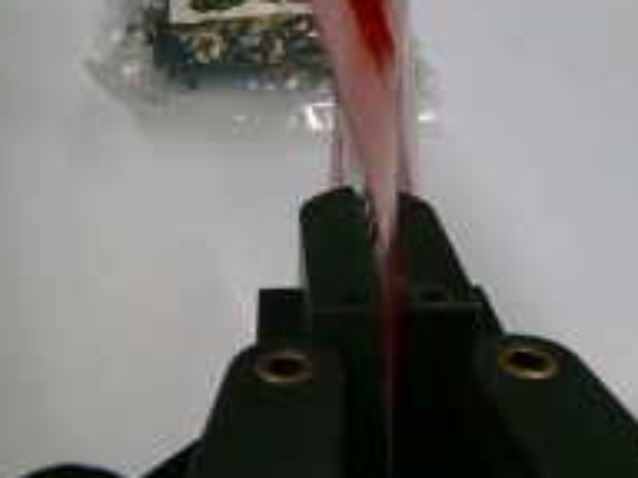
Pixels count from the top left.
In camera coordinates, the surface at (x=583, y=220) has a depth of 13.8 in.
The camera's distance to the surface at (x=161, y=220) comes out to 13.7 in.
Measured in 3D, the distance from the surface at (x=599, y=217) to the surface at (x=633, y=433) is 12.2 in.
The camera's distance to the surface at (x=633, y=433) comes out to 2.4 in.
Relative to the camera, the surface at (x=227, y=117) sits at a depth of 15.3 in.
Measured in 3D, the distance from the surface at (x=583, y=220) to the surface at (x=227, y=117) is 7.4 in.
